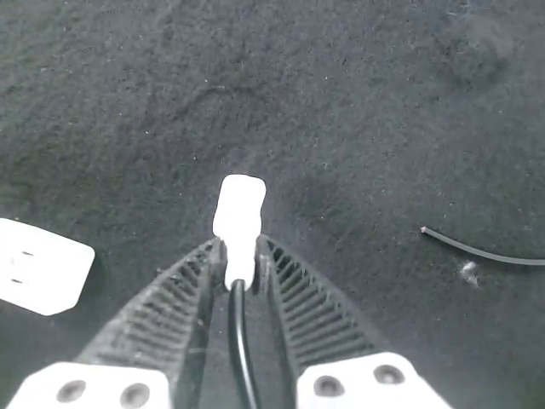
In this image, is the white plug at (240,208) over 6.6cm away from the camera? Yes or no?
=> yes
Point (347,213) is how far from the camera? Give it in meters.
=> approx. 0.182m
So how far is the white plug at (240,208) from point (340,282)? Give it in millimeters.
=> approx. 70mm
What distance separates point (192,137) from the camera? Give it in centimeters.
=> approx. 18.4cm
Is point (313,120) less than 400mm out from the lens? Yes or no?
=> yes
